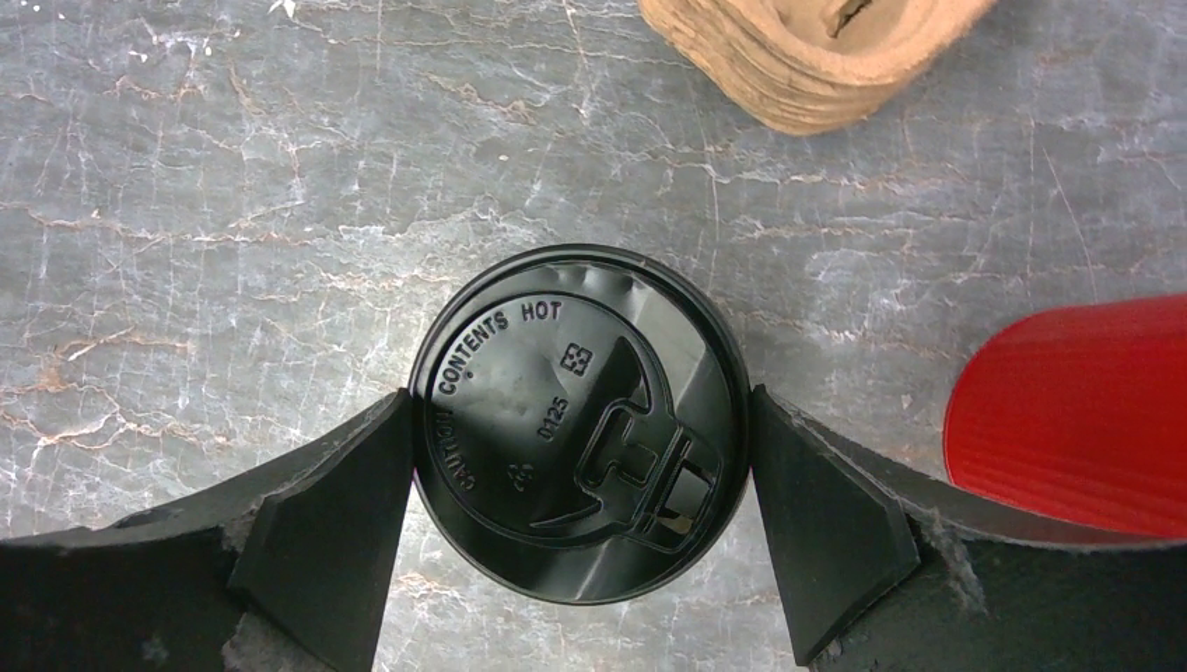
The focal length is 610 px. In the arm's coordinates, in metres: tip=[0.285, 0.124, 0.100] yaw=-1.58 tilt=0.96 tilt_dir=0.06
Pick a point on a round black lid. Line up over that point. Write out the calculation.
Round black lid: at (578, 385)
Spot straight below the gripper: (584, 405)
Gap right in the picture ≈ -0.001 m
Gap up in the picture ≈ 0.005 m
Picture right, in the arm's axes = (cos(yaw), sin(yaw)) = (cos(-1.58), sin(-1.58)) = (-0.009, -1.000)
Picture up, in the arm's axes = (-sin(yaw), cos(yaw)) = (1.000, -0.009)
Move = gap right × picture right + gap up × picture up = -0.001 × (-0.009, -1.000) + 0.005 × (1.000, -0.009) = (0.005, 0.001) m
New position = tip + move = (0.285, 0.124) + (0.005, 0.001) = (0.290, 0.125) m
Distance to move = √(0.005² + 0.001²) = 0.005 m
Lined up to begin with (within 0.02 m)? 0.005 < 0.02, so yes
